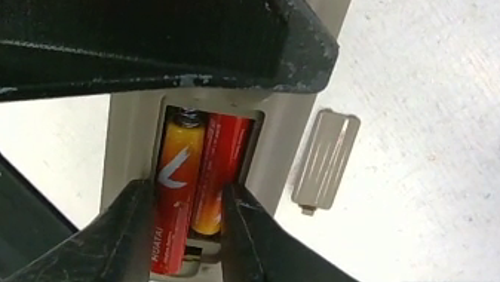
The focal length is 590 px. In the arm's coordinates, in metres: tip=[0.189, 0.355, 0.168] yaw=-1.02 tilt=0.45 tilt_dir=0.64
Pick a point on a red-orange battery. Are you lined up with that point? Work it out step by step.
Red-orange battery: at (180, 156)
Spot straight below the gripper: (184, 190)
Offset right in the picture ≈ 0.000 m
Offset up in the picture ≈ 0.011 m
Picture right, in the arm's axes = (cos(yaw), sin(yaw)) = (cos(-1.02), sin(-1.02)) = (0.523, -0.852)
Picture up, in the arm's axes = (-sin(yaw), cos(yaw)) = (0.852, 0.523)
Move = offset right × picture right + offset up × picture up = 0.000 × (0.523, -0.852) + 0.011 × (0.852, 0.523) = (0.009, 0.006) m
Target = tip + move = (0.189, 0.355) + (0.009, 0.006) = (0.198, 0.361) m
Distance to move = √(0.009² + 0.006²) = 0.011 m
Lined up (within 0.02 m)? 0.011 < 0.02, so yes
